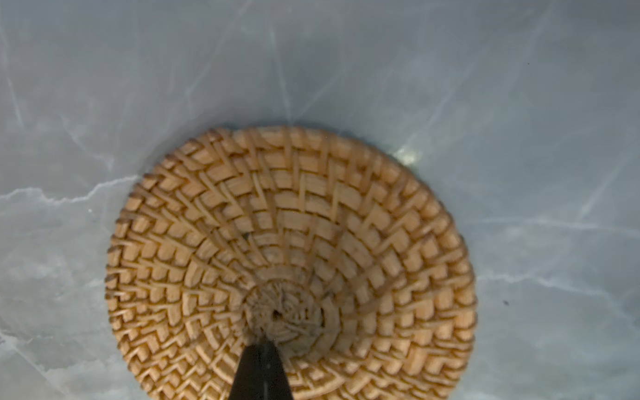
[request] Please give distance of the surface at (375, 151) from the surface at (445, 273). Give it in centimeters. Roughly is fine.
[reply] I get 4 cm.
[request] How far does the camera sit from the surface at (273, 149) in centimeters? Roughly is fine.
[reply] The depth is 8 cm.
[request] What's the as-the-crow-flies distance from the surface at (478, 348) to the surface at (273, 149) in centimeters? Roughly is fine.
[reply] Around 8 cm, point to point.
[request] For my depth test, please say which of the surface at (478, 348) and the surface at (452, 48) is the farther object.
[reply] The surface at (478, 348) is the farther one.
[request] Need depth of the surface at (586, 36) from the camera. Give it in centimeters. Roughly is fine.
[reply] 8 cm.
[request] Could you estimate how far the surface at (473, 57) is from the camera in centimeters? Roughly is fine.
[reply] It's roughly 8 cm from the lens.
